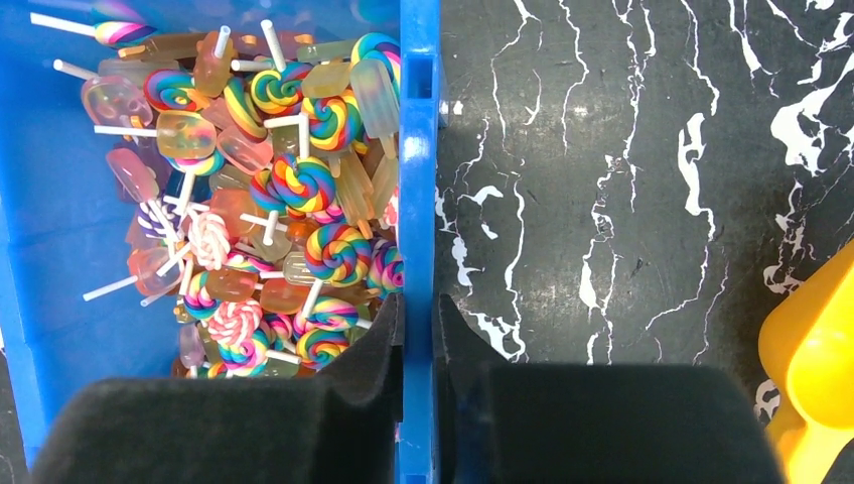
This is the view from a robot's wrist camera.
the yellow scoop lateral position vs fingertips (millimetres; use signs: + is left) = -174
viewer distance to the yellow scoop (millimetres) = 195
